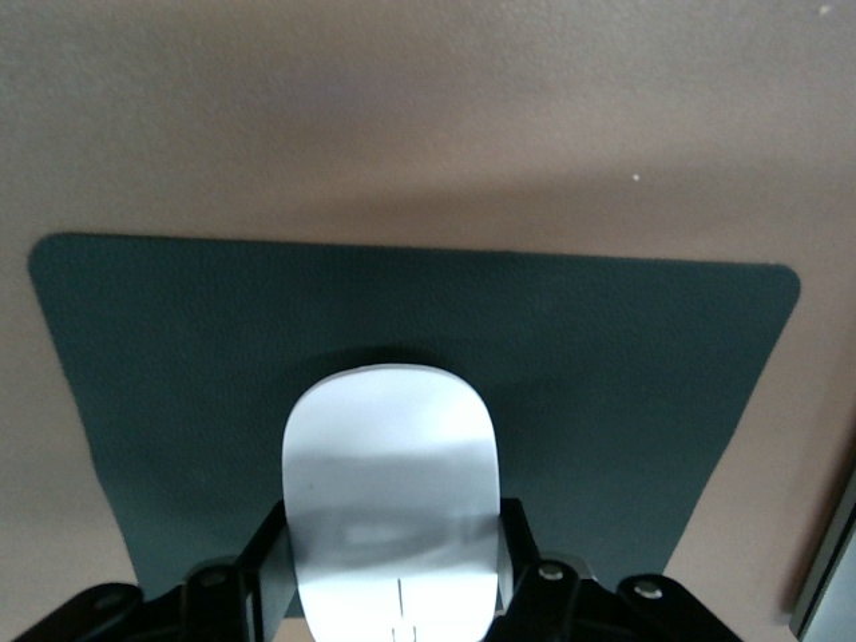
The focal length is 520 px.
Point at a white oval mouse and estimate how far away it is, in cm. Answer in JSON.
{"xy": [391, 467], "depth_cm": 13.8}
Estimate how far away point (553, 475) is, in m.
0.180
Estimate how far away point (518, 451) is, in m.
0.172
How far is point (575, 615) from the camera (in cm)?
10.3
